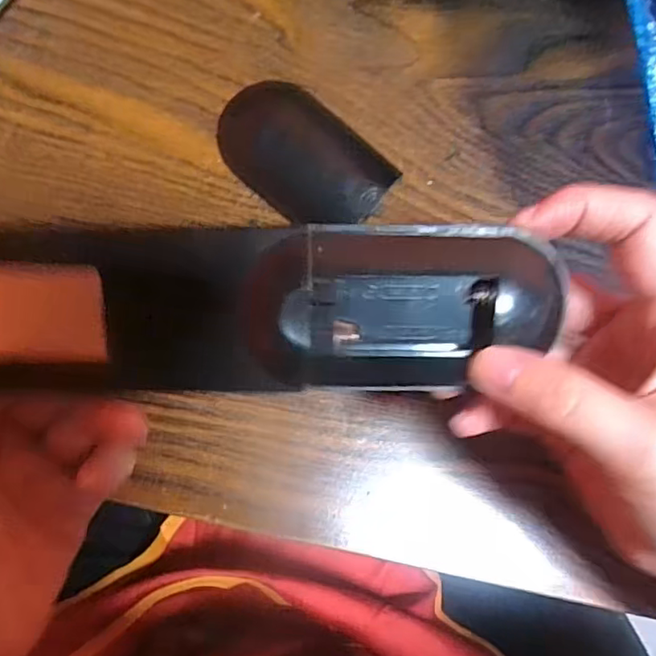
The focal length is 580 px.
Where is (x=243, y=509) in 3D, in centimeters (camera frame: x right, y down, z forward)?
(-3.7, 7.9, 24.1)

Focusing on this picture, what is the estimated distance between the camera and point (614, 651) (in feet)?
1.377

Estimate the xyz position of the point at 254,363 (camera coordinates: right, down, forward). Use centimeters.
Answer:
(-2.3, 1.2, 17.7)

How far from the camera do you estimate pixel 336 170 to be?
26.4 cm

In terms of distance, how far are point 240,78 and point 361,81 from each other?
5.4cm

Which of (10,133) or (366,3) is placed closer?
(10,133)

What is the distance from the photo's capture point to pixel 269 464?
24.7cm

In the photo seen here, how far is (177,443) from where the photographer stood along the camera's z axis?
242 mm

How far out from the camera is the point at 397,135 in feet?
0.929

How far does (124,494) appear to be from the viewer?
23.0 cm

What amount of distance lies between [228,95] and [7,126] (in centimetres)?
9.7

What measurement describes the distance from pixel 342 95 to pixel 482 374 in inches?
6.48

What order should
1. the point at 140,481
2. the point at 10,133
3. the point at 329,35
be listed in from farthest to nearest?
the point at 329,35 → the point at 10,133 → the point at 140,481

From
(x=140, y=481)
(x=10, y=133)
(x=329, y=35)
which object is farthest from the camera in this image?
(x=329, y=35)

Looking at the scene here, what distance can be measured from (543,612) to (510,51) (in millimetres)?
392

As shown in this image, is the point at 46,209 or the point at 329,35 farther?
the point at 329,35

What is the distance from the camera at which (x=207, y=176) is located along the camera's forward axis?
0.268 meters

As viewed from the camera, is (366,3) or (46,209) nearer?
(46,209)

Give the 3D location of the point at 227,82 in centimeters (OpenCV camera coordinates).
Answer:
(-4.6, -10.7, 27.6)

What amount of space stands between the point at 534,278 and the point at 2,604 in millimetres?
196

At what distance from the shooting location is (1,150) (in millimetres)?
257

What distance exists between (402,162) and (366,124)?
0.93 inches

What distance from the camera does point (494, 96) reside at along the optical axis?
29.4 centimetres
